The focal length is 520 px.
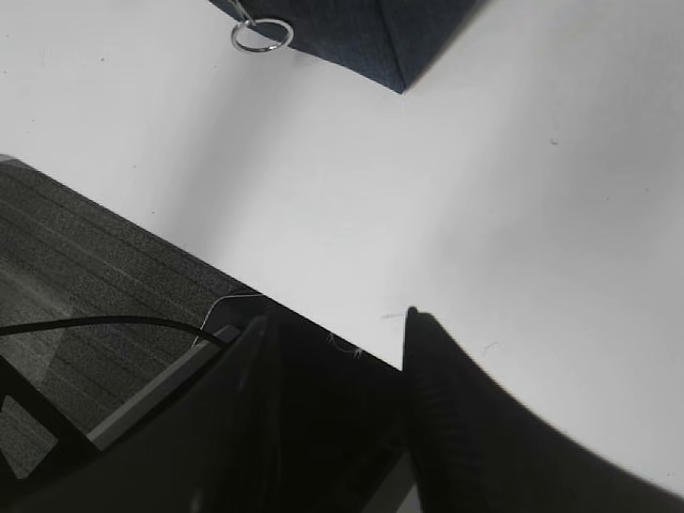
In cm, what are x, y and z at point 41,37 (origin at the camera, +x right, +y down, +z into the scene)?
(-21.5, -14.1, 37.5)

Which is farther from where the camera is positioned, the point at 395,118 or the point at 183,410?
the point at 395,118

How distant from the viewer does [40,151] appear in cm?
36.6

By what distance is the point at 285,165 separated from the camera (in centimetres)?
31.1

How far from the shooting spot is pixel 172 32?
13.46 inches

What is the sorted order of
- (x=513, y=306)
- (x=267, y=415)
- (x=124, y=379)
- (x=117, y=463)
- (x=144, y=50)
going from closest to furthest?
1. (x=117, y=463)
2. (x=267, y=415)
3. (x=513, y=306)
4. (x=144, y=50)
5. (x=124, y=379)

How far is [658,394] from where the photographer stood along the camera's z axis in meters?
0.245

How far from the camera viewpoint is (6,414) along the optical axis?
1372 mm

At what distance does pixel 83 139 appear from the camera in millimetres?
356

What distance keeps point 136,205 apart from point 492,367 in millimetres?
237

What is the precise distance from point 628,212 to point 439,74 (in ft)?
0.392

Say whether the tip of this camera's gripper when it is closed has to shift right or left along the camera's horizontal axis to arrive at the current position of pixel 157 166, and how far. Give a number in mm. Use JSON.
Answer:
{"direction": "left", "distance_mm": 118}

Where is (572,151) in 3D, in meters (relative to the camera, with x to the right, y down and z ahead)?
(0.114, -0.043, 0.265)

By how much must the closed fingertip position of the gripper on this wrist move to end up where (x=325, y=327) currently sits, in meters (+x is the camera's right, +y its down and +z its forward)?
(-0.010, 0.026, 0.174)

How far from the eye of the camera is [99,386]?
1.294 m

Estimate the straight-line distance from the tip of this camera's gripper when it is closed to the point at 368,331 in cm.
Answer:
16.9

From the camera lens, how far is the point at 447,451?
82 mm

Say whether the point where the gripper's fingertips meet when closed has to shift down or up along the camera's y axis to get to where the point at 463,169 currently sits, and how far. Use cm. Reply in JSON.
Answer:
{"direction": "up", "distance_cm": 6.1}

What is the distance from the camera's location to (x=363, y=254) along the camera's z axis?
11.52 inches

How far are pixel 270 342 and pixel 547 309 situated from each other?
0.197m

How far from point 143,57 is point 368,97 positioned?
0.158 meters

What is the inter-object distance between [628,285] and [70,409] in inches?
55.17

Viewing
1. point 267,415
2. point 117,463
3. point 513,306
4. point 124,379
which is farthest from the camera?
point 124,379

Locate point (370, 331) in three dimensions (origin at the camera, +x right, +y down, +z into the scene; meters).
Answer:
(0.014, 0.052, 0.287)

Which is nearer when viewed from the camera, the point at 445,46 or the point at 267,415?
the point at 267,415

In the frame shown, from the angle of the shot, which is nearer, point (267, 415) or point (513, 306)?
point (267, 415)

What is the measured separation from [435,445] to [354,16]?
0.660 feet
